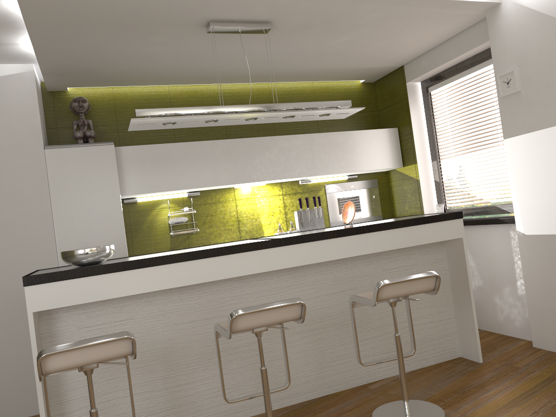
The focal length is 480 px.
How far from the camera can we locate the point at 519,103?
3621 millimetres

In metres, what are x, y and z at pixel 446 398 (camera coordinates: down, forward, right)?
(1.19, 3.02, 1.06)

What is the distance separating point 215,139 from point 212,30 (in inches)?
62.3

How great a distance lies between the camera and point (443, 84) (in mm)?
4765

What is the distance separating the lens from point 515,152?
3.71m

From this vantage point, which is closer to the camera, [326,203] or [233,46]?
[233,46]

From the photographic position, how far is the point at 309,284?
335 cm

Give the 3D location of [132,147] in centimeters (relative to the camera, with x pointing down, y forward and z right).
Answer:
(-53, 423, -128)

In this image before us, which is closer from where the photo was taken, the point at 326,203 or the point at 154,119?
the point at 154,119

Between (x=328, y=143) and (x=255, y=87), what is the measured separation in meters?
0.97

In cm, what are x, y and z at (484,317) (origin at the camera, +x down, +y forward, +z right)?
(99, 437, 188)

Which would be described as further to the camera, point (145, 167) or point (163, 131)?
point (163, 131)

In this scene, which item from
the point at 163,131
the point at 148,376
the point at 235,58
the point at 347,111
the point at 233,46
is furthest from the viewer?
the point at 163,131

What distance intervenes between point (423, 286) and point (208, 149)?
2492 millimetres

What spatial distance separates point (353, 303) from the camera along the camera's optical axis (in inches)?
118

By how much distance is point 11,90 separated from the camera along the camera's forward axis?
381 centimetres

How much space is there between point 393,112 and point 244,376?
3.38 meters

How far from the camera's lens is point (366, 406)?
3069 mm

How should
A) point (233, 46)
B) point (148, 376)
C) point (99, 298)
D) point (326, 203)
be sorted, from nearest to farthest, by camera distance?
point (99, 298)
point (148, 376)
point (233, 46)
point (326, 203)

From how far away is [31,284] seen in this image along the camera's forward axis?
8.41ft

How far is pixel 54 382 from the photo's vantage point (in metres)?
2.76

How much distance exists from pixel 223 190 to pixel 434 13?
2465mm

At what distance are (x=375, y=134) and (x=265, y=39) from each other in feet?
5.99
